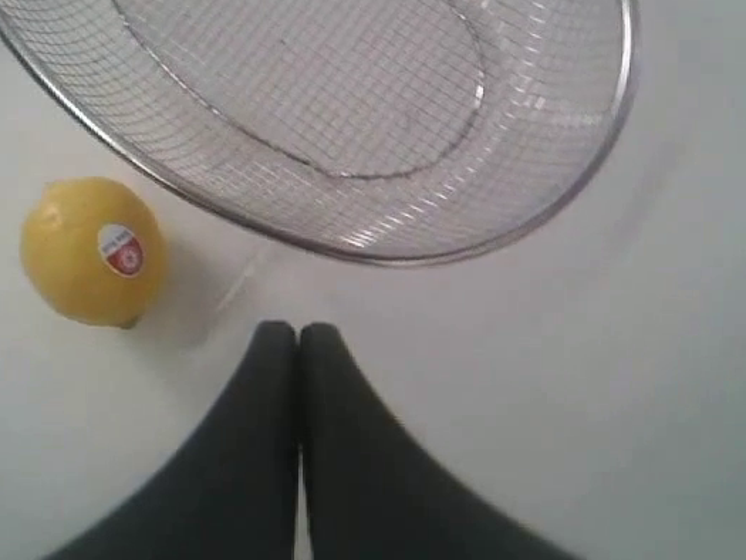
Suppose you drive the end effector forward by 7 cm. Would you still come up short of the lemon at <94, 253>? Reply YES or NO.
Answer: YES
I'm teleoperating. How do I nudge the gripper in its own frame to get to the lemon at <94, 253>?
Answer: 7.5 cm left, then 4.4 cm down, then 14.5 cm forward
